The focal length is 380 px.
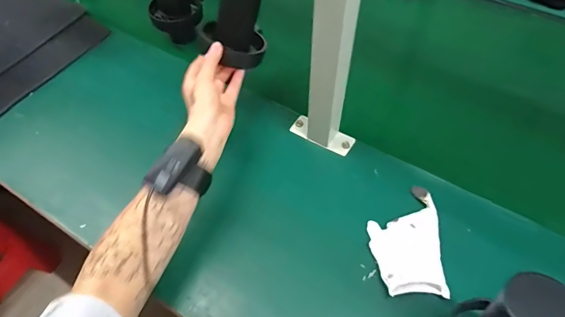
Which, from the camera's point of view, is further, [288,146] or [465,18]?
[465,18]

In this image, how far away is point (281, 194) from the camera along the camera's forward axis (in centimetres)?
54.8

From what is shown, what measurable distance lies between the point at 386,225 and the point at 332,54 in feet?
0.761

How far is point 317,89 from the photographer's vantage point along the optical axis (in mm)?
492

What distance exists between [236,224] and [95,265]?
19.1 cm

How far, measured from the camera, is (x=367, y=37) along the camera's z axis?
1000 mm

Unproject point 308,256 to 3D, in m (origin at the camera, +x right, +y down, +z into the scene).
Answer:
(0.035, 0.132, 0.506)

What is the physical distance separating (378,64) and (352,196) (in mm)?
661

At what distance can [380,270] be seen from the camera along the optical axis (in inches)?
18.40

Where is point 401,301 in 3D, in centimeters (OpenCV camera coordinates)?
(14.4, 17.3, 45.6)

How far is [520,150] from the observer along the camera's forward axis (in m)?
1.180

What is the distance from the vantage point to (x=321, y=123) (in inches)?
21.22

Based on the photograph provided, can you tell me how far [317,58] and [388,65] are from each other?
704 millimetres

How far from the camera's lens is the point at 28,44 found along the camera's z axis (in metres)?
0.706

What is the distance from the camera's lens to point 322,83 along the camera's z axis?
1.580ft

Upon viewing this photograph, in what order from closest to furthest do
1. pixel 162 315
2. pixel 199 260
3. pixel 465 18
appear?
pixel 199 260, pixel 465 18, pixel 162 315

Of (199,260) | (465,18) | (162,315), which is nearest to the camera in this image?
(199,260)

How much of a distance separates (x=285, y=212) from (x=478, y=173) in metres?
1.012

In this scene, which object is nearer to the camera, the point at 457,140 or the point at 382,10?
the point at 382,10

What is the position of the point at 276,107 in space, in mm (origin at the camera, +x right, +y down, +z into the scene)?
(-10, -86, 634)

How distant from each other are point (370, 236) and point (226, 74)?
30.9 centimetres

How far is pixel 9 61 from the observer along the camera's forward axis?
685 millimetres
